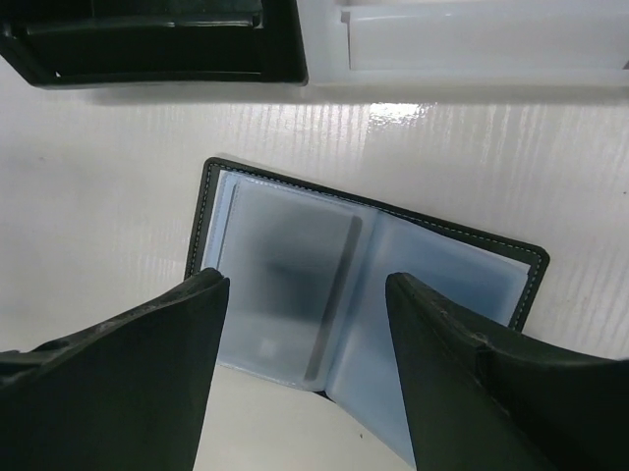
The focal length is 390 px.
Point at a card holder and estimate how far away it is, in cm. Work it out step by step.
Location: (309, 252)
Endpoints: (326, 394), (379, 203)
Apparent size = sqrt((379 - 326)^2 + (394 - 203)^2) = 198 px
Actual size ≈ 9.8 cm
Distance from the camera = focal length * actual size / apparent size = 390 * 9.8 / 198 = 19.3 cm
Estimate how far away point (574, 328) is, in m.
0.17
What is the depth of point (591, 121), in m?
0.16
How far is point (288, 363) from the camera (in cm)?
19.1
